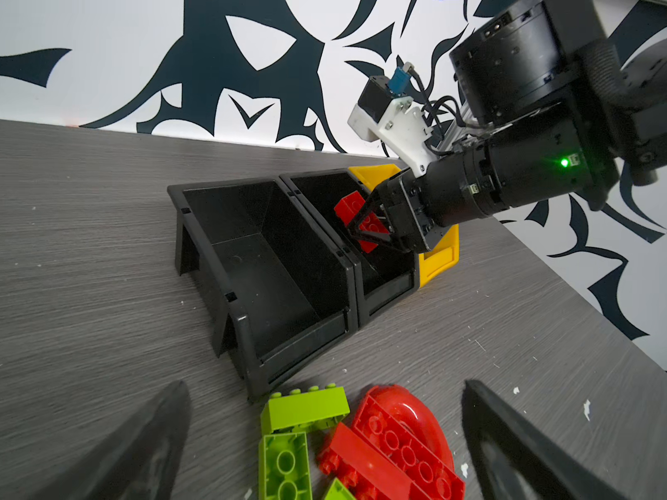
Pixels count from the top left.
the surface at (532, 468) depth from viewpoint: 0.067 metres.
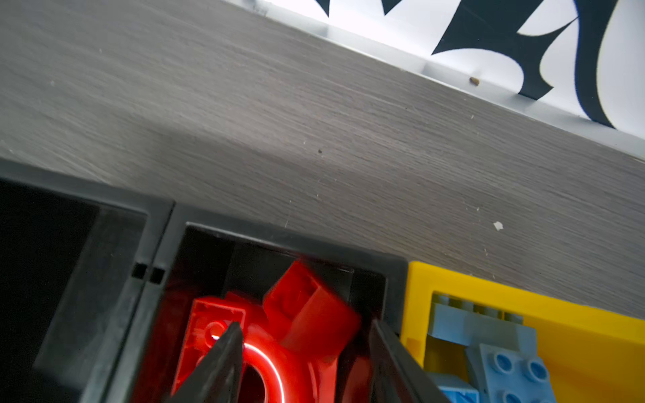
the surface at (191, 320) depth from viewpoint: 0.128 metres.
